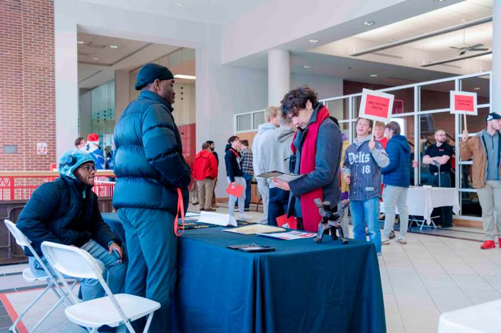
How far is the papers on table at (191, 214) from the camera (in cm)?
343.2
